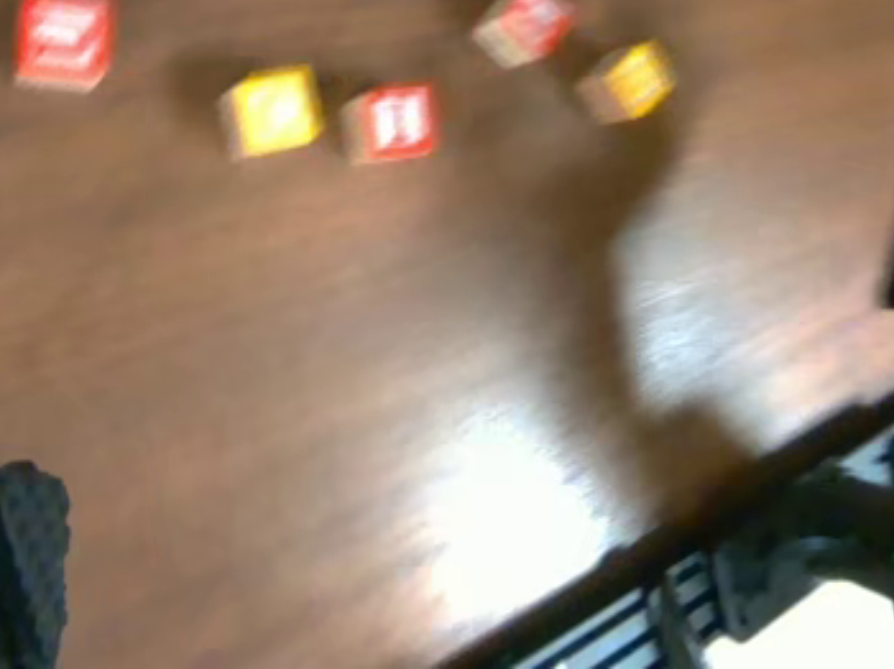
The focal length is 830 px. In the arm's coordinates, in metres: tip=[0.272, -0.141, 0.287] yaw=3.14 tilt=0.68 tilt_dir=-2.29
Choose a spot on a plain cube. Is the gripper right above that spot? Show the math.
Plain cube: at (67, 16)
Where the gripper would land: (146, 310)
Gap right in the picture ≈ -0.035 m
Gap up in the picture ≈ 0.116 m
Picture right, in the arm's axes = (cos(yaw), sin(yaw)) = (cos(3.14), sin(3.14)) = (-1.000, 0.002)
Picture up, in the arm's axes = (-sin(yaw), cos(yaw)) = (-0.002, -1.000)
Move = gap right × picture right + gap up × picture up = -0.035 × (-1.000, 0.002) + 0.116 × (-0.002, -1.000) = (0.035, -0.116) m
New position = tip + move = (0.272, -0.141) + (0.035, -0.116) = (0.307, -0.257) m
Distance to move = √(0.035² + (-0.116)²) = 0.121 m
Lined up (within 0.02 m)? 0.121 ≥ 0.02, so no
